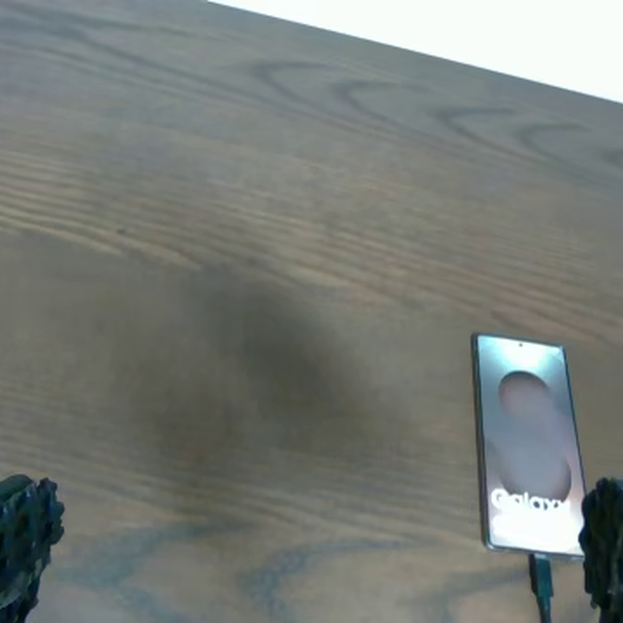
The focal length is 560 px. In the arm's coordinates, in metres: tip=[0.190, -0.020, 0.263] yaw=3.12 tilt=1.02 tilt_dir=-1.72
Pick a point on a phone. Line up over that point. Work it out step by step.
Phone: pixel (530, 459)
Where the gripper would land: (219, 611)
Offset right in the image ~ 0.211 m
Offset up in the image ~ 0.101 m
Image right, in the arm's axes = (cos(yaw), sin(yaw)) = (cos(3.12), sin(3.12)) = (-1.000, 0.022)
Image up, in the arm's axes = (-sin(yaw), cos(yaw)) = (-0.022, -1.000)
Move = offset right * image right + offset up * image up = 0.211 * (-1.000, 0.022) + 0.101 * (-0.022, -1.000) = (-0.213, -0.096) m
Goal = tip + move = (0.190, -0.020) + (-0.213, -0.096) = (-0.023, -0.116) m
Distance to move = sqrt((-0.213)**2 + (-0.096)**2) = 0.234 m
Lined up already (within 0.02 m)? 0.234 >= 0.02, so no
